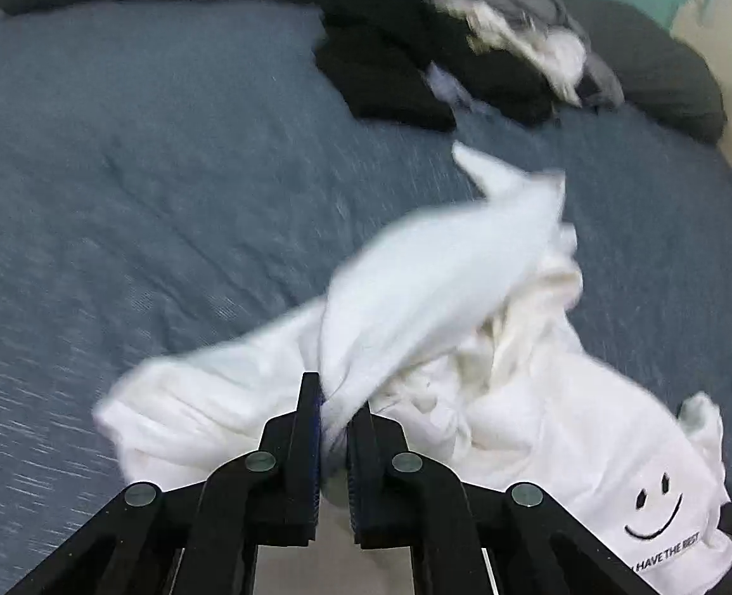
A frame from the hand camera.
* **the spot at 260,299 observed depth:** 0.21 meters
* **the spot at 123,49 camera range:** 0.34 meters
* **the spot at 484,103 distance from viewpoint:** 0.44 meters
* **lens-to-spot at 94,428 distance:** 0.15 meters
